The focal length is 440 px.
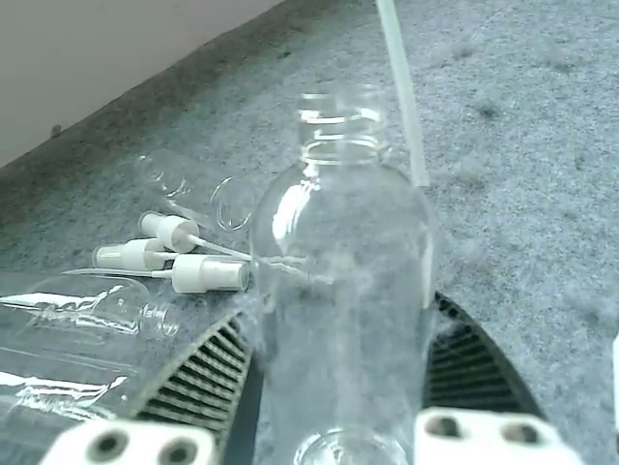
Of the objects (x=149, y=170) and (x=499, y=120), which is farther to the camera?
(x=149, y=170)

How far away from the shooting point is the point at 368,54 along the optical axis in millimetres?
458

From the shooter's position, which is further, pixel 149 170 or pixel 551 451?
pixel 149 170

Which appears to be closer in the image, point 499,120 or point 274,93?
point 499,120

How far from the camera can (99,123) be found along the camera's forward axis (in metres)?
0.44

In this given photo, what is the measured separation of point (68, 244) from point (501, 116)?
13.34 inches

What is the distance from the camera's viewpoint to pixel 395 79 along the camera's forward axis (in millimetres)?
410

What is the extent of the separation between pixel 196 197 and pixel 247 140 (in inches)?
2.97

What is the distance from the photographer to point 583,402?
0.606 feet

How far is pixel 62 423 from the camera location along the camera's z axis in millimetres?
218

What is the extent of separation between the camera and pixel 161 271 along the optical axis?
0.27m

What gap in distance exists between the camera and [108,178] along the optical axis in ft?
1.22

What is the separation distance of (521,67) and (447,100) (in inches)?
3.14

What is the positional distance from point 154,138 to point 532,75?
33.9 centimetres

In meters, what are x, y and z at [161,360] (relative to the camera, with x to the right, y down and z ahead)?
(-0.079, 0.070, 0.234)

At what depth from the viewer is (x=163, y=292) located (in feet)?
0.88

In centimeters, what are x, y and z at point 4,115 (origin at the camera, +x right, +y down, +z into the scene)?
(-28.2, -10.6, 40.5)
